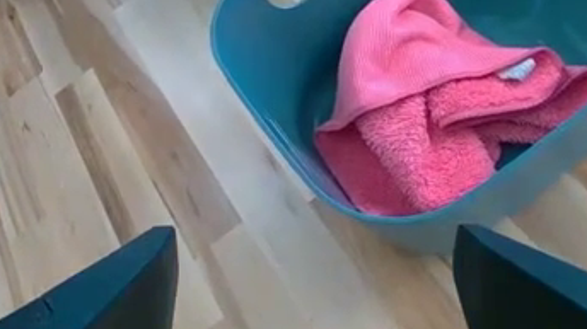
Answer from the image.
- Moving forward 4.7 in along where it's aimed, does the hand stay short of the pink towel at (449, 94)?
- Yes.
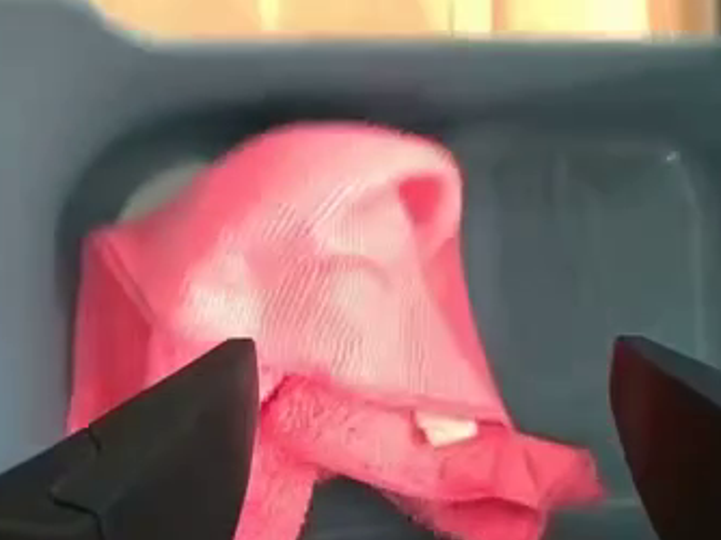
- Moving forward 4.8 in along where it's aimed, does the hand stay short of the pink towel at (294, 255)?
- No.
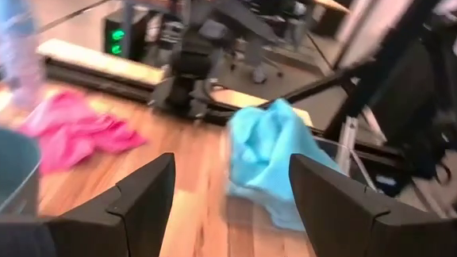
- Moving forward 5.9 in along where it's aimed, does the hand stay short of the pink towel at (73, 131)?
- Yes.
